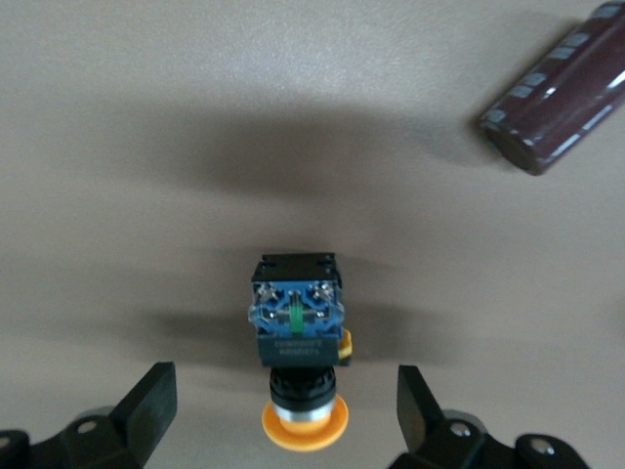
<question>Is the glossy maroon cylindrical capacitor positioned on the right or on the left of the yellow button, as seen in the image?
A: right
B: left</question>
<answer>A</answer>
<question>Which way in the image, up or down, should the robot move the glossy maroon cylindrical capacitor to put it at the yellow button?
A: down
B: up</question>
<answer>A</answer>
